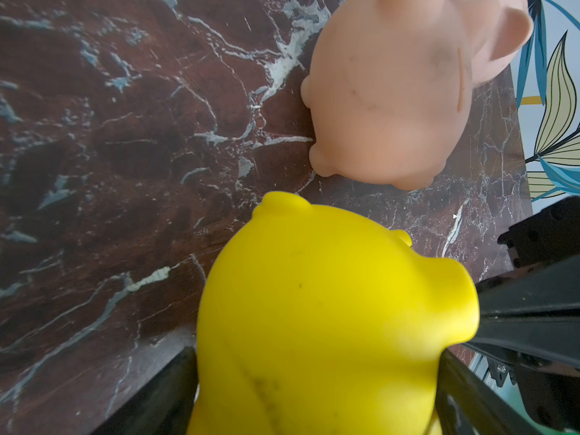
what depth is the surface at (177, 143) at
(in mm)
150 millimeters.

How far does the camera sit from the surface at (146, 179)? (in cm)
14.2 centimeters.

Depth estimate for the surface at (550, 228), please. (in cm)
11.7 centimeters.

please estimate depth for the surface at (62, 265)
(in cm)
12.5 centimeters.

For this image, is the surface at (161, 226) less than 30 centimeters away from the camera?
Yes.

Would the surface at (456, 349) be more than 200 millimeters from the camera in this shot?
Yes.

